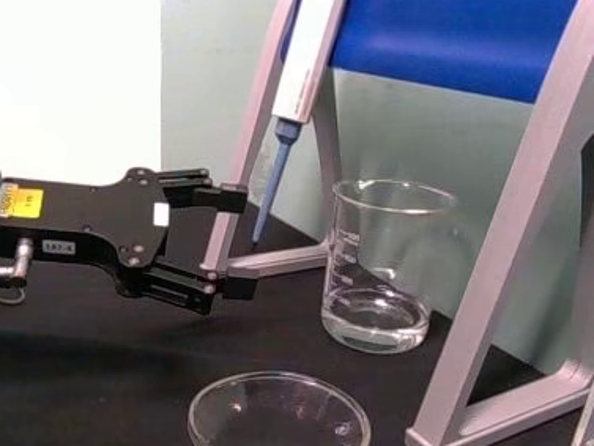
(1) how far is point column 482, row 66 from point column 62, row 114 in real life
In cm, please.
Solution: Just about 78.1 cm.
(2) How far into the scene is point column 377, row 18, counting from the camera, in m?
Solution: About 0.451 m from the camera.
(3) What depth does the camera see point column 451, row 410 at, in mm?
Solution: About 353 mm.
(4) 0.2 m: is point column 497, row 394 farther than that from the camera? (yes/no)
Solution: Yes
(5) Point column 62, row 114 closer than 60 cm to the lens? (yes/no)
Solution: No
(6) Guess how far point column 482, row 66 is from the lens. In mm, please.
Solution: The camera is 375 mm from point column 482, row 66.
